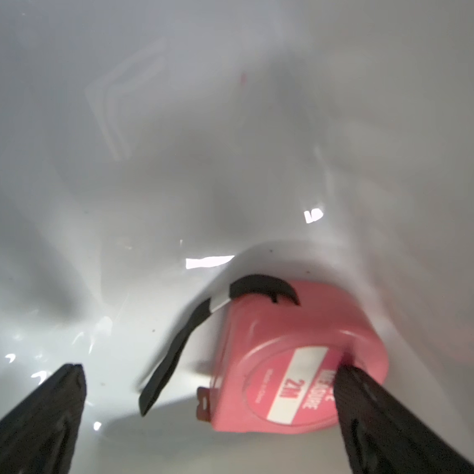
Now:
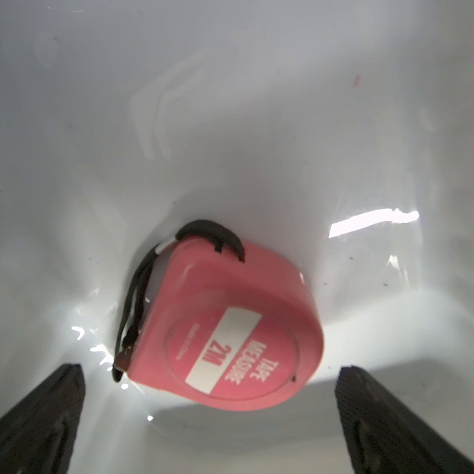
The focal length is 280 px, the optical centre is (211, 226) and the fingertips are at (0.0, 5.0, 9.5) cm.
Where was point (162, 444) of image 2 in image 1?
[114, 451]
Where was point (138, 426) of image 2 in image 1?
[90, 435]
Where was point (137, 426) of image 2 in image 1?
[89, 435]
